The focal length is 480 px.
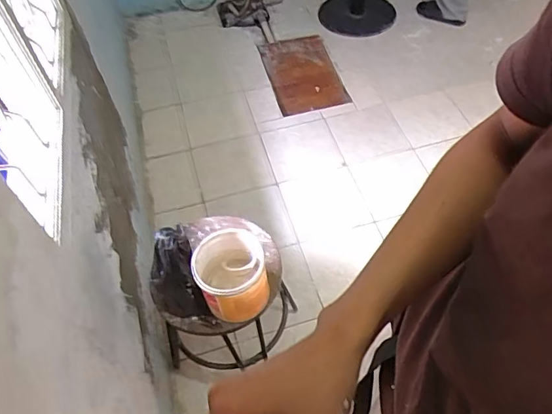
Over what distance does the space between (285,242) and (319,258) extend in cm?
14.9

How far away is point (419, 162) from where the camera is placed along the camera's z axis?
2.033 meters

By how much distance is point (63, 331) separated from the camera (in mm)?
832

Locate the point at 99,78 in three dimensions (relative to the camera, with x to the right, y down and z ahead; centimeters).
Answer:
(-61.0, -44.9, 173.2)

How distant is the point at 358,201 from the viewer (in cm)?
188.1

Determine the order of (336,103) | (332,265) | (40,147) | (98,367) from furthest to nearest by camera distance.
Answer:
(336,103) → (332,265) → (40,147) → (98,367)

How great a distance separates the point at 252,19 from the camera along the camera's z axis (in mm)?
2793

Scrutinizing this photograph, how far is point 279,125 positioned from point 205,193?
0.451m

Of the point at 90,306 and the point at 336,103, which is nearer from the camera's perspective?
the point at 90,306

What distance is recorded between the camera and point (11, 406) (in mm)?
651

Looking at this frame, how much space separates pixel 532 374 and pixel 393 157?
1796mm

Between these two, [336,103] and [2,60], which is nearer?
[2,60]

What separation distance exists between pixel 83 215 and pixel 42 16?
0.619m

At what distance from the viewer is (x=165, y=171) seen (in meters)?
2.121

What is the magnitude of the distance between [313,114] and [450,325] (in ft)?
6.218

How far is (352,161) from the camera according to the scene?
199.9 cm

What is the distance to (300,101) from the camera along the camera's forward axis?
7.459ft

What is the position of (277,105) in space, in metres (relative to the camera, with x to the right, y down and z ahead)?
(0.011, -0.477, 2.264)

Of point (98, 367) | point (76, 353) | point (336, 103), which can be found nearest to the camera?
point (76, 353)

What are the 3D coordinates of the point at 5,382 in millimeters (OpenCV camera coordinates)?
(-347, 226, 651)

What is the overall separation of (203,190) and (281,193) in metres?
0.325

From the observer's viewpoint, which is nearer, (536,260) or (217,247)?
(536,260)

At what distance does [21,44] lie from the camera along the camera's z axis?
106.3 cm
